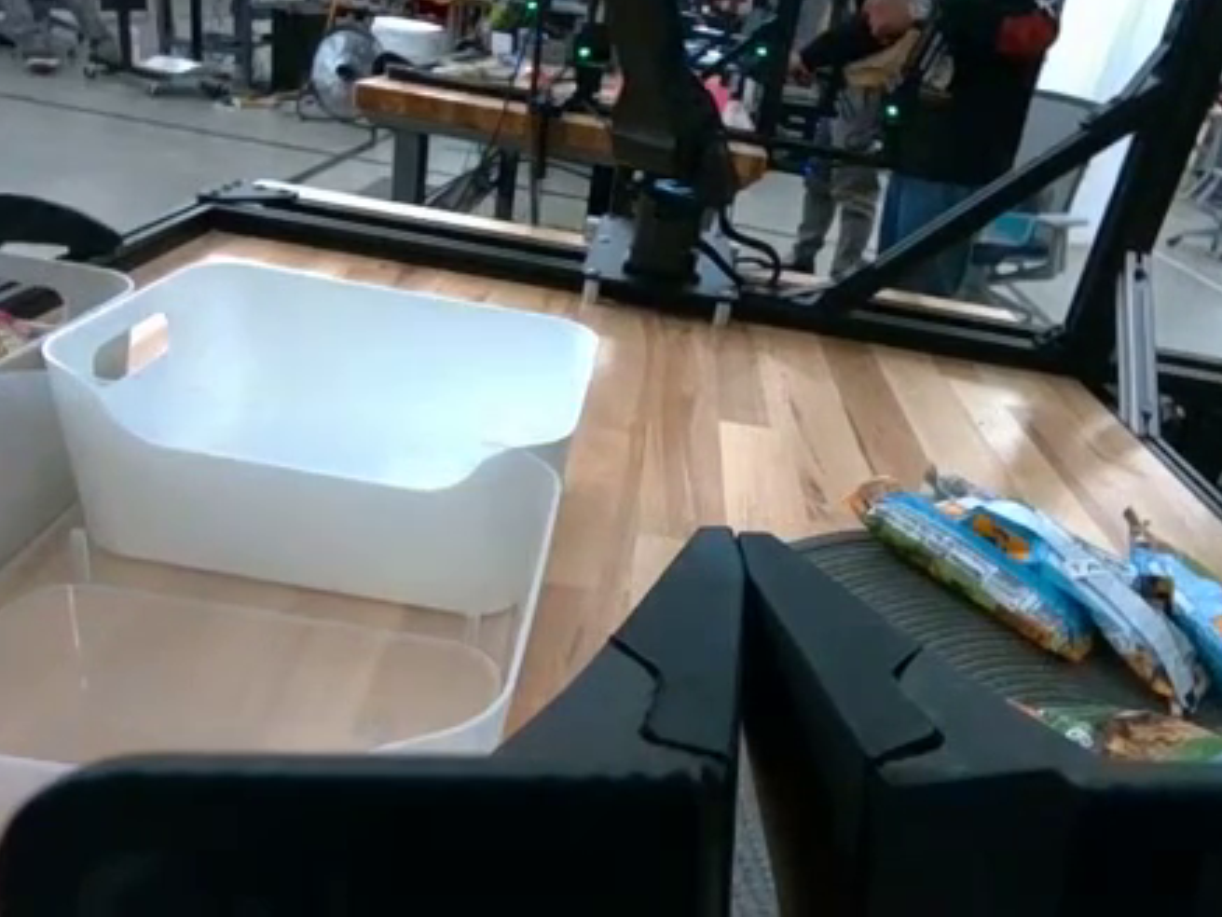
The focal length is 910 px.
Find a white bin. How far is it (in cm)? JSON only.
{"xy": [353, 376], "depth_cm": 45.1}
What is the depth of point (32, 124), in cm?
309.3
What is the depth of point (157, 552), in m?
0.348
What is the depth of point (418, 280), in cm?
67.1
